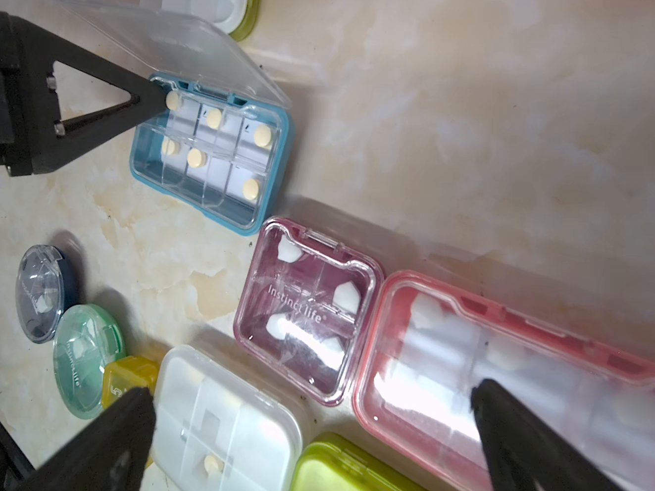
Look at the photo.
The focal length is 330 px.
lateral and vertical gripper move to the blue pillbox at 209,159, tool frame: Left by 6.6 cm; up by 2.7 cm.
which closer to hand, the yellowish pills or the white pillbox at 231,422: The white pillbox.
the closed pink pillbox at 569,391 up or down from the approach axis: Down.
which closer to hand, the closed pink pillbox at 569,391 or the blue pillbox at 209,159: The closed pink pillbox.
